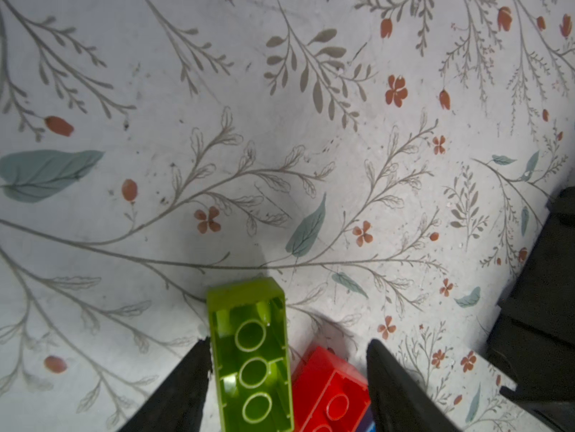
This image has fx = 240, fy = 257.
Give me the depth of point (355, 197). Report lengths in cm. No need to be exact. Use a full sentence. Looking through the camera, point (355, 197) is about 14 cm away.
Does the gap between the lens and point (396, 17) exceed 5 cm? Yes
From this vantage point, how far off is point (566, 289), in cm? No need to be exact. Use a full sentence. Point (566, 289) has a depth from the camera of 17 cm.
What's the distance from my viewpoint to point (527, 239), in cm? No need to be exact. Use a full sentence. Seen from the camera, point (527, 239) lies at a depth of 20 cm.
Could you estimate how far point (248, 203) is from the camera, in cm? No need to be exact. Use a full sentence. From the viewpoint of this photo, point (248, 203) is 12 cm away.
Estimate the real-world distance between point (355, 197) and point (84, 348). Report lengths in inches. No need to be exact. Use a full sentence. The distance from point (355, 197) to point (84, 348) is 6 in.
